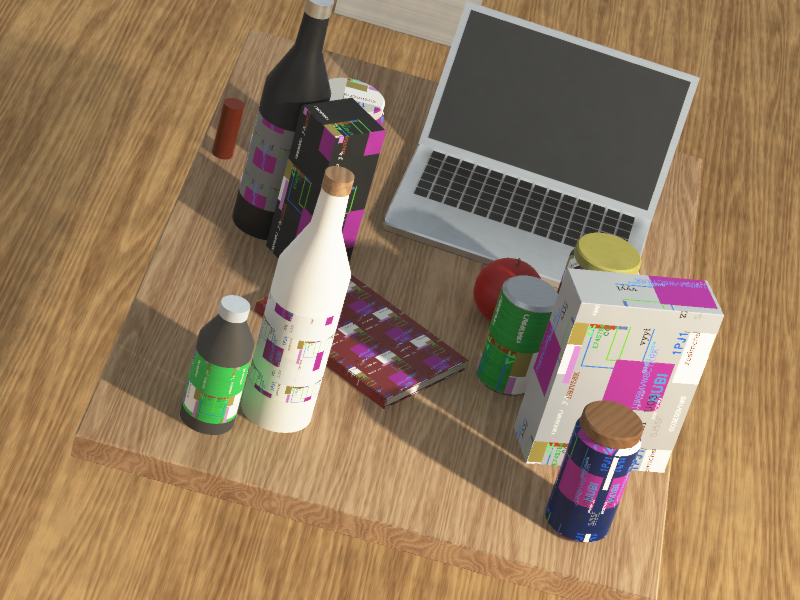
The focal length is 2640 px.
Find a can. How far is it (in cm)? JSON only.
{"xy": [516, 334], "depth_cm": 286.0}
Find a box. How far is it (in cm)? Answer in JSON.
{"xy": [318, 150], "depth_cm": 291.9}
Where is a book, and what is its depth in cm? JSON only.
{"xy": [385, 348], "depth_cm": 290.3}
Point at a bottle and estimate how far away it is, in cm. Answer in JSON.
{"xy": [281, 120], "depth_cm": 295.7}
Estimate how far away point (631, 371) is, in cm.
276.6
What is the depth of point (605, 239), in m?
2.947
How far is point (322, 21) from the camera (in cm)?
291.2
